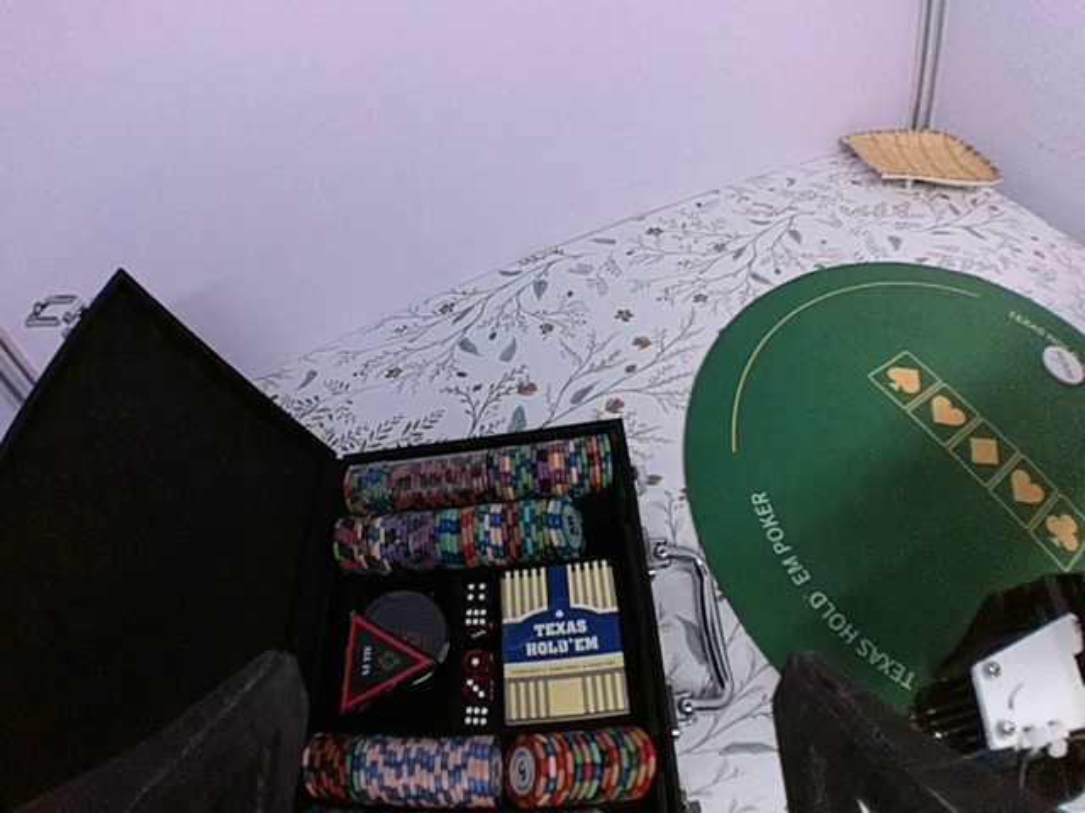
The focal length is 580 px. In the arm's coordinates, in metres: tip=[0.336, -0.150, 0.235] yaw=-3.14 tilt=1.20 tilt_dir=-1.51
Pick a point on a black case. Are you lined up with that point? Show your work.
Black case: at (172, 507)
Spot straight below the gripper: (595, 783)
Offset right in the picture ≈ -0.218 m
Offset up in the picture ≈ 0.114 m
Picture right, in the arm's axes = (cos(yaw), sin(yaw)) = (cos(-3.14), sin(-3.14)) = (-1.000, -0.002)
Picture up, in the arm's axes = (-sin(yaw), cos(yaw)) = (0.002, -1.000)
Move = offset right * picture right + offset up * picture up = -0.218 * (-1.000, -0.002) + 0.114 * (0.002, -1.000) = (0.218, -0.114) m
New position = tip + move = (0.336, -0.150) + (0.218, -0.114) = (0.554, -0.264) m
Length of the move = sqrt(0.218^2 + (-0.114)^2) = 0.246 m
Lined up (within 0.02 m)? 0.246 >= 0.02, so no
